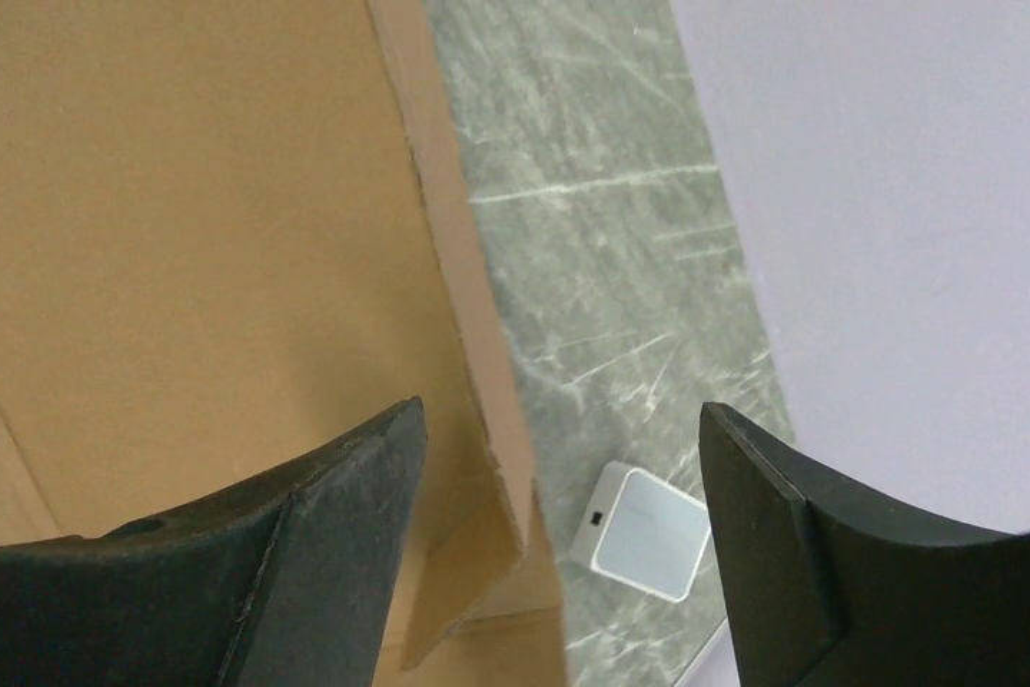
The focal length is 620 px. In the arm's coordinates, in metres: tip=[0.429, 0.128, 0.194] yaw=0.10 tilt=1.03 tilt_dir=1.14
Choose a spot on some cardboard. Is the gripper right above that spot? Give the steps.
Cardboard: at (232, 292)
Where the gripper would land: (405, 386)
Offset right in the picture ≈ -0.048 m
Offset up in the picture ≈ 0.033 m
Picture right, in the arm's axes = (cos(yaw), sin(yaw)) = (cos(0.10), sin(0.10)) = (0.995, 0.100)
Picture up, in the arm's axes = (-sin(yaw), cos(yaw)) = (-0.100, 0.995)
Move = offset right × picture right + offset up × picture up = -0.048 × (0.995, 0.100) + 0.033 × (-0.100, 0.995) = (-0.051, 0.028) m
Target = tip + move = (0.429, 0.128) + (-0.051, 0.028) = (0.378, 0.156) m
Distance to move = √((-0.051)² + 0.028²) = 0.058 m
Lined up (within 0.02 m)? 0.058 ≥ 0.02, so no
